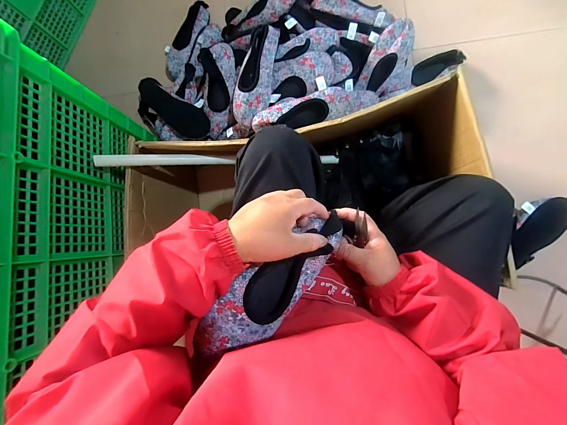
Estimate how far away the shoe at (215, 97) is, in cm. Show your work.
Opposite edges: (213, 45), (222, 137)
Actual size across the view: about 25.8 cm
Apparent size = sqrt((222 - 213)^2 + (137 - 45)^2) = 92 px
Focal length: about 270 px
Depth = focal length * actual size / apparent size = 270 * 25.8 / 92 = 75.7 cm
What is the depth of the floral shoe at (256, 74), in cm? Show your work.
Opposite edges: (268, 24), (243, 137)
Actual size across the view: about 28.8 cm
Apparent size = sqrt((268 - 243)^2 + (137 - 24)^2) = 116 px
Depth = focal length * actual size / apparent size = 270 * 28.8 / 116 = 67.0 cm
